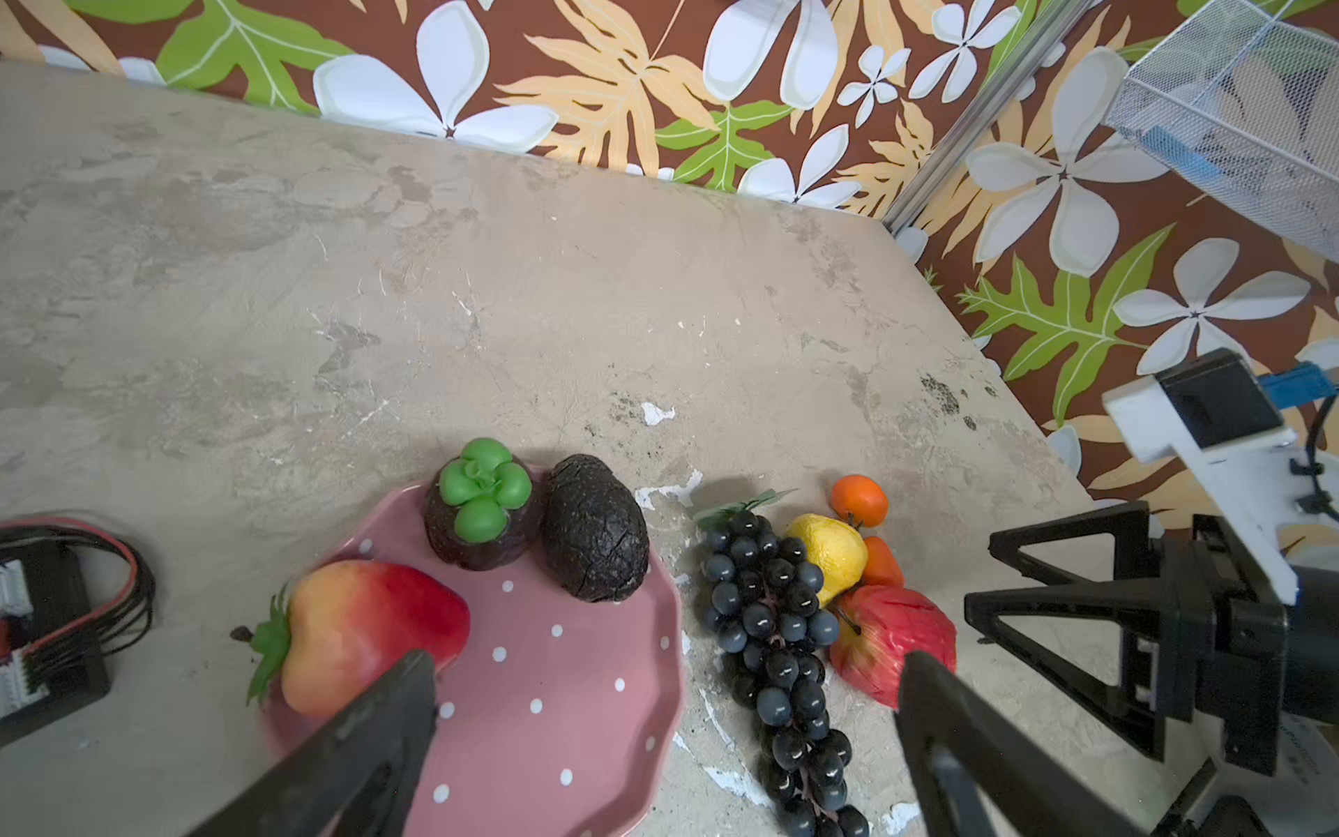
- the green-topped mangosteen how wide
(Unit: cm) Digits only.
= 5.9
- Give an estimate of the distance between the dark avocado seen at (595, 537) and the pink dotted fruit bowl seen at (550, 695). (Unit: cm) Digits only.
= 8.1
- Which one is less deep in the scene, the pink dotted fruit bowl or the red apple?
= red apple
